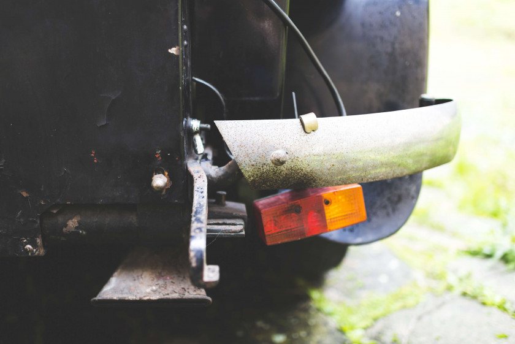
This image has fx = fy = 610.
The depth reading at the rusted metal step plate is 101.5 cm.
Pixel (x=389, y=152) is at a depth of 99.8 cm.
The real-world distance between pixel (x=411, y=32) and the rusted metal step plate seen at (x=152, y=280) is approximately 75.0 cm.
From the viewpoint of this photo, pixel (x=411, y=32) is 130.3 cm away.
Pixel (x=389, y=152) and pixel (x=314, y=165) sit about 13.1 cm from each other.
